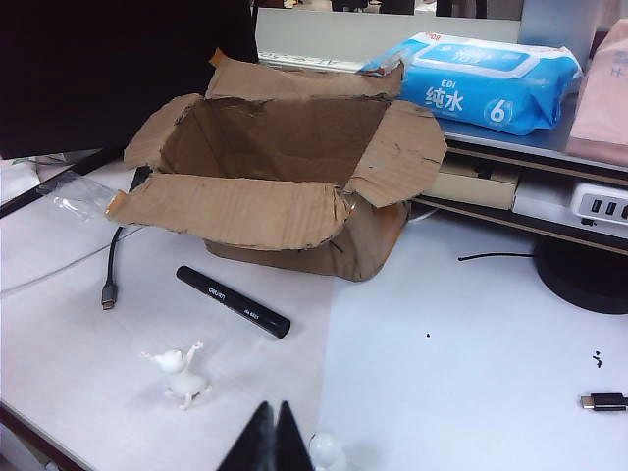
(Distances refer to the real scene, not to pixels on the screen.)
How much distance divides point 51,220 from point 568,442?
594 mm

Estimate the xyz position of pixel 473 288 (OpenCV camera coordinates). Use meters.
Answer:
(0.145, 0.052, 0.422)

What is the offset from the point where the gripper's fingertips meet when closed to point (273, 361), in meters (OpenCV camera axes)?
(-0.029, 0.068, 0.274)

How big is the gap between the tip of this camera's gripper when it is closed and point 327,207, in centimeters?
23.3

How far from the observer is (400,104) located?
0.367 metres

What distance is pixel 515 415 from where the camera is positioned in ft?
1.050

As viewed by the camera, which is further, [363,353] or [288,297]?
[288,297]

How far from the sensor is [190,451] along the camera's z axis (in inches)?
12.34

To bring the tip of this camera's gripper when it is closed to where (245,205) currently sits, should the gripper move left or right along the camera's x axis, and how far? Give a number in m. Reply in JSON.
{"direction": "left", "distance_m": 0.048}

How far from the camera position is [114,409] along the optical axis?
34.4 cm

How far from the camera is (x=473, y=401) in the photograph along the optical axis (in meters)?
0.331

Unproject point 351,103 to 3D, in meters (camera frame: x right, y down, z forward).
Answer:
(0.028, -0.115, 0.393)

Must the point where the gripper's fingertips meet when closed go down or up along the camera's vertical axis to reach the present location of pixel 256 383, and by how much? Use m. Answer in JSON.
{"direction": "down", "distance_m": 0.081}

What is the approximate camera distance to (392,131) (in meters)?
0.353

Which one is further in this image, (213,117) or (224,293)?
(213,117)

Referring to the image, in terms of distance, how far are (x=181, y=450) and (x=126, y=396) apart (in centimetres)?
7.1

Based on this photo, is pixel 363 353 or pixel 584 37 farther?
pixel 584 37

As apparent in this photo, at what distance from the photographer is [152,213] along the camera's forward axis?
0.356 m

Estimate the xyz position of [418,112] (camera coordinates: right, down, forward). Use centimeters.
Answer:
(8.0, -9.8, 36.1)

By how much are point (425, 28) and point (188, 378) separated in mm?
530

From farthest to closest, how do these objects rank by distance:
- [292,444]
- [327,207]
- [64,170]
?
[64,170]
[327,207]
[292,444]

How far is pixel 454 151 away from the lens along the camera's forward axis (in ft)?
1.390

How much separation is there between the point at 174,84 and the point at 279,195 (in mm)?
307

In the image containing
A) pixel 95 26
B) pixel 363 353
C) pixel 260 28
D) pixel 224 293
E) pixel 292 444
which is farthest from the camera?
pixel 260 28

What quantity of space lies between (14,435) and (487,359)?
37.1 centimetres

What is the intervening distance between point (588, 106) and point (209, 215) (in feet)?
1.003

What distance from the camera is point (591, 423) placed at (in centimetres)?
31.1
